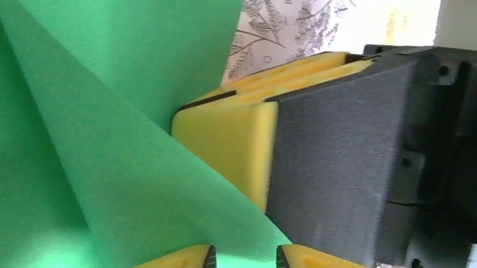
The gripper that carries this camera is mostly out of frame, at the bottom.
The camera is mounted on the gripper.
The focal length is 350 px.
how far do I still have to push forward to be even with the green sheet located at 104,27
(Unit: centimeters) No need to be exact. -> Approximately 2 centimeters.
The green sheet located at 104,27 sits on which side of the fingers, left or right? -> For the green sheet located at 104,27, it's left.
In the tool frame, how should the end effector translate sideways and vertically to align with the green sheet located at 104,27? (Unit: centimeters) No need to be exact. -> Go 4 centimeters left and 6 centimeters up.
